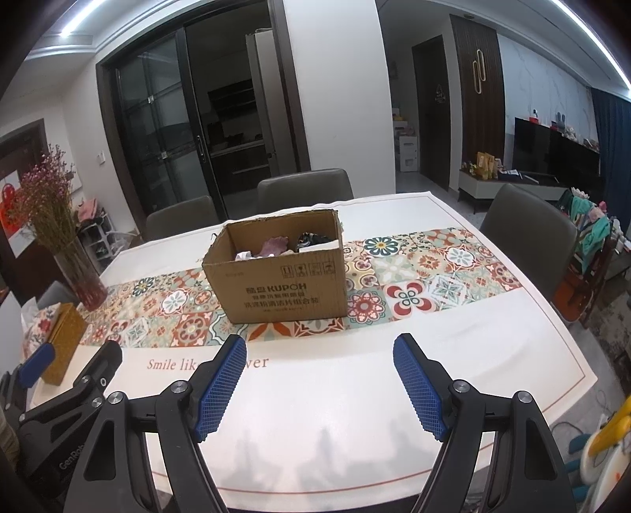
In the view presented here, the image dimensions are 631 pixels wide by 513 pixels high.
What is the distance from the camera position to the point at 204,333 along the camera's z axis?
1.489 feet

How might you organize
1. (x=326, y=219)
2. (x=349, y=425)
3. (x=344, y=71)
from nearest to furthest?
(x=349, y=425) → (x=326, y=219) → (x=344, y=71)

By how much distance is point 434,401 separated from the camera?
0.072m

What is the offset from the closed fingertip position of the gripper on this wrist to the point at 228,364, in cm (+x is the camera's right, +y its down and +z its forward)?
(-4.2, 0.5, -3.0)

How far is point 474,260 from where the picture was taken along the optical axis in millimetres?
513

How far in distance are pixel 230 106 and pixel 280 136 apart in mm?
2236

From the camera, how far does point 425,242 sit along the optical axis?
23.66 inches

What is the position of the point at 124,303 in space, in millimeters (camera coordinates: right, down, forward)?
(-604, 97, 575)

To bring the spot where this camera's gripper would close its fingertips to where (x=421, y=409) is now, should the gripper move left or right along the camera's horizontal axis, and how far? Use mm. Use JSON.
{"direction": "right", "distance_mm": 41}

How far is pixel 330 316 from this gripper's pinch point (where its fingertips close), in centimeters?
31.5

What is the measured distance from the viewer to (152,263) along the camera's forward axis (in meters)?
0.740

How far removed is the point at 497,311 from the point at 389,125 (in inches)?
57.44

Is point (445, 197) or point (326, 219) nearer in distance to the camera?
point (326, 219)

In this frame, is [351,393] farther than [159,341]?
No

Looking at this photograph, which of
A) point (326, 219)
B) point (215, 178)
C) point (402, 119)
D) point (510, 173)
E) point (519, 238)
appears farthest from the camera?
point (402, 119)

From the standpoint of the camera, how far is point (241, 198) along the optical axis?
3374 millimetres

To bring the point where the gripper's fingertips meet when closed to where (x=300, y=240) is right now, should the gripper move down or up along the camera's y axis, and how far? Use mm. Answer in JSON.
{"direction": "up", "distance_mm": 97}

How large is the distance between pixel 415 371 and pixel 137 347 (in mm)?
589

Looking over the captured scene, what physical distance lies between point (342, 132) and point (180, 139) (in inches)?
47.45

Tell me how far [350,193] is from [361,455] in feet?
2.810

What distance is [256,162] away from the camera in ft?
10.748

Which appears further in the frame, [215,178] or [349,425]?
[215,178]

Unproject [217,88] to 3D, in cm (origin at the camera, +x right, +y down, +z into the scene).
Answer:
(-148.4, -268.9, 258.2)

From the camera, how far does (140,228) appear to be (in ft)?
5.623

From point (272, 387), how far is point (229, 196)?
12.135 ft

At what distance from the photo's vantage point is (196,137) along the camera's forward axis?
1409 mm

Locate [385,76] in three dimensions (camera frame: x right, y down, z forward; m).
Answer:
(0.433, -1.268, 1.158)
